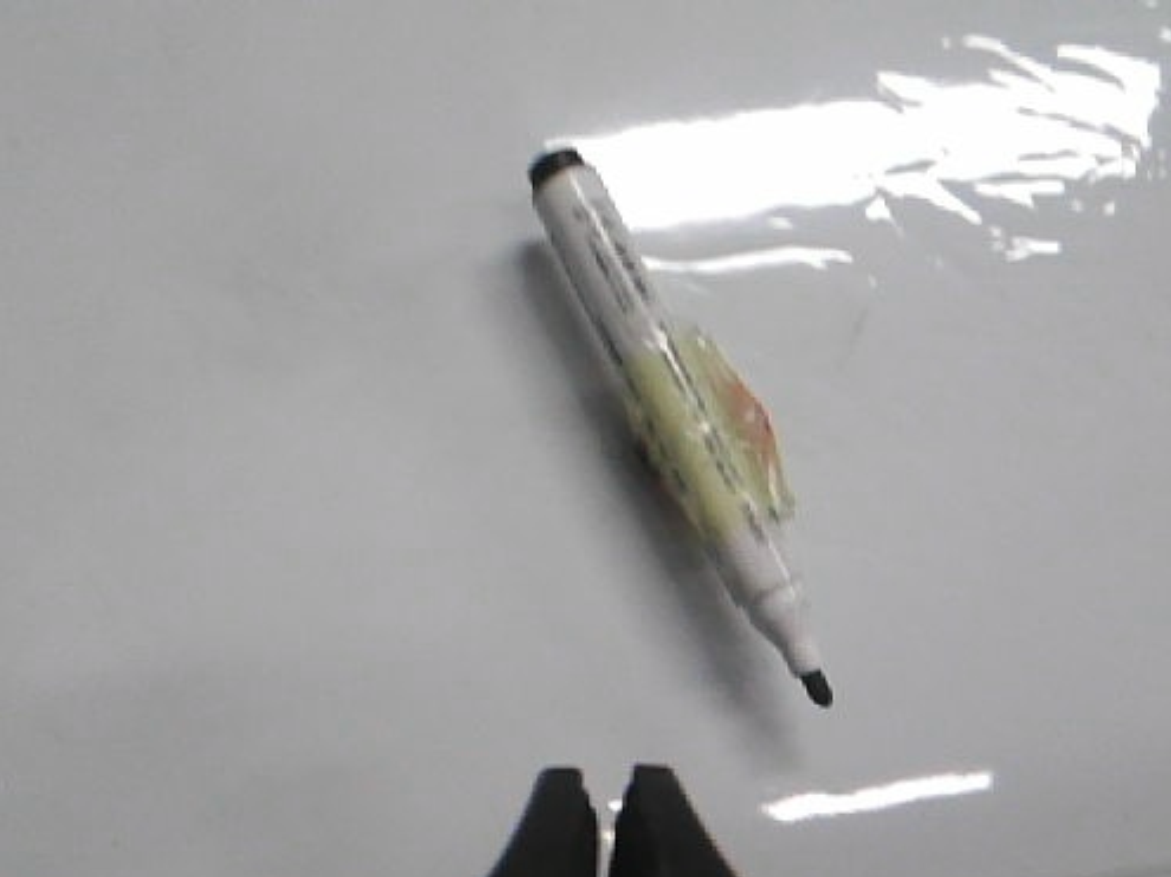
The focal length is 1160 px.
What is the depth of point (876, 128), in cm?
29.1
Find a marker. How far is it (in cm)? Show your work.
Position in the image: (701, 424)
Edges: (540, 156), (803, 596)
Size in pixels = √((803 − 540)² + (596 − 156)²) = 513 px
Physical size ≈ 11.1 cm
Distance from the camera = focal length × physical size / size in pixels = 1160 × 11.1 / 513 = 25.1 cm
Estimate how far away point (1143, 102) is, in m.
0.298
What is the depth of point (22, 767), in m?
0.242
